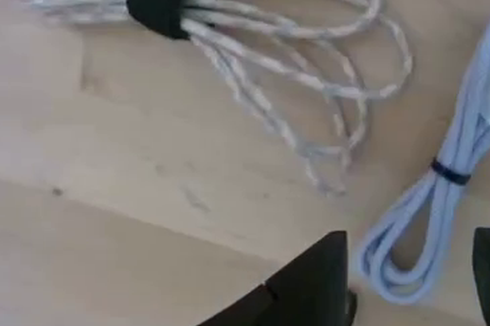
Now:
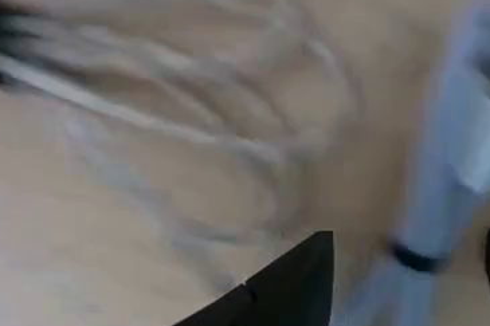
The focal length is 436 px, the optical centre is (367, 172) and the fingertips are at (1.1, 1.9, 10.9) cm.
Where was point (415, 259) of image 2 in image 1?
[448, 173]
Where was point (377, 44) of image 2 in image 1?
[434, 25]
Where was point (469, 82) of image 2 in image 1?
out of view
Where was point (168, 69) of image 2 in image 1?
[287, 34]
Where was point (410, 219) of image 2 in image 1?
[447, 145]
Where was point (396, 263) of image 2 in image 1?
[436, 173]
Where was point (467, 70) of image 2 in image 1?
out of view
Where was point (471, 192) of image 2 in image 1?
out of view
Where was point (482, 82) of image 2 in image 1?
out of view
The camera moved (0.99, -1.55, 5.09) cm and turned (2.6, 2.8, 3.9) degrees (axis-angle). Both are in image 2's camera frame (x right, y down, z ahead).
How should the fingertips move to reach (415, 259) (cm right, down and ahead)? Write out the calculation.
Same point in image 1: (448, 173)
Lens distortion: small
Corrected for the turn = (448, 173) rotated by (-2.6, -2.8, -3.9) degrees = (427, 188)
Disparity in y = 188 - 259 = -71 px
Pixels from centre = 188 - 172 = 16 px
Depth = (focal length × move down - pixels from centre × move ahead) / disparity = (436 × (-1.55) - 16 × 5.09) / (-71) = (-675.8 - 81.44) / (-71) = -757.24 / (-71) = 10.7 cm
Right of the camera = (x - centre x) × depth / focal length = (415 - 367) × 10.7 / 436 = 1.2 cm
Down from the camera = (y - centre y) × depth / focal length = (259 - 172) × 10.7 / 436 = 2.1 cm
Offset = (right, down, depth) - fingertips = (1.2, 2.1, 10.7) - (1.1, 1.9, 10.9) = (0.1, 0.2, -0.2) cm
Is that point where the fingertips would close? yes
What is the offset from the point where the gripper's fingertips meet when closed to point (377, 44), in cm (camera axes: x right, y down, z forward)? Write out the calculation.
Same point in image 1: (434, 25)
Lens distortion: small
Corrected for the turn = (434, 25) rotated by (-2.6, -2.8, -3.9) degrees = (402, 44)
Disparity in x = 402 - 377 = 25 px
Pixels from centre = 402 - 367 = 35 px
Depth = (focal length × move right - pixels from centre × move ahead) / disparity = (436 × 0.99 - 35 × 5.09) / 25 = (431.64 - 178.15) / 25 = 253.49 / 25 = 10.1 cm
Right of the camera = (x - centre x) × depth / focal length = (377 - 367) × 10.1 / 436 = 0.2 cm
Down from the camera = (y - centre y) × depth / focal length = (44 - 172) × 10.1 / 436 = -3.0 cm
Offset = (right, down, depth) - fingertips = (0.2, -3.0, 10.1) - (1.1, 1.9, 10.9) = (-0.9, -4.9, -0.8) cm
Is that point where the fingertips would close? no
